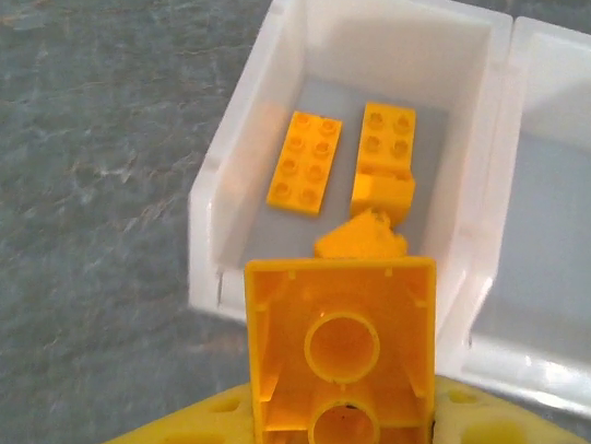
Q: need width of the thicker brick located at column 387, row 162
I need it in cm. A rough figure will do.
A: 3 cm
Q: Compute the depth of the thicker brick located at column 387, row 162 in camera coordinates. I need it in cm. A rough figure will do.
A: 25 cm
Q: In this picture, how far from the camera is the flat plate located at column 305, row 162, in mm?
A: 259 mm
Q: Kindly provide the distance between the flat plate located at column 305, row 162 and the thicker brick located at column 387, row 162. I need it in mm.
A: 49 mm
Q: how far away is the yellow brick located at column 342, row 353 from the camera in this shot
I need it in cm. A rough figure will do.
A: 8 cm
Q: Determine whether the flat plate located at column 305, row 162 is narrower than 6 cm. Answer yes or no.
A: Yes
